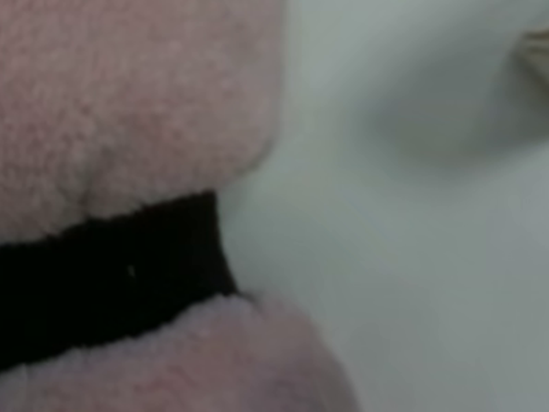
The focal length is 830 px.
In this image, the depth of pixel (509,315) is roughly 0.190 metres.
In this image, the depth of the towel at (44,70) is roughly 0.128 metres.
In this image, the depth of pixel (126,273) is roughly 0.148 metres.
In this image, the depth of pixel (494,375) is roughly 0.191 metres.
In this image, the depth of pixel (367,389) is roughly 0.193 metres.
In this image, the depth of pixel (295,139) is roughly 0.191 metres.
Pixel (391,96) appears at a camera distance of 0.189 metres.
